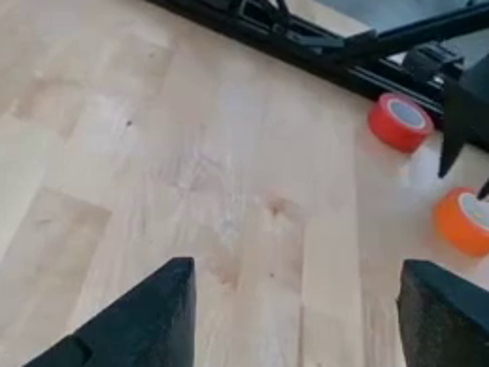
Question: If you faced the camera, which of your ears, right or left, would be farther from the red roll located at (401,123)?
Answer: right

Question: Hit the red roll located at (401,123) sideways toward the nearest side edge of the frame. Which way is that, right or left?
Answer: right

